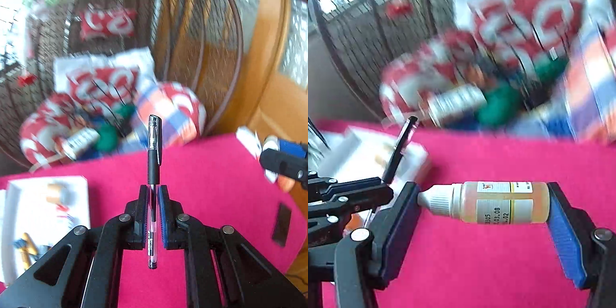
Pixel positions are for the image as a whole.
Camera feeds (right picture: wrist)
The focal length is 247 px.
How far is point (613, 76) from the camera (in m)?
0.404
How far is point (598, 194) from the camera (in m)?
0.341
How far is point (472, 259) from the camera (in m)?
0.315
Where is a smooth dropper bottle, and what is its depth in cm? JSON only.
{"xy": [488, 202], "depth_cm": 10.2}
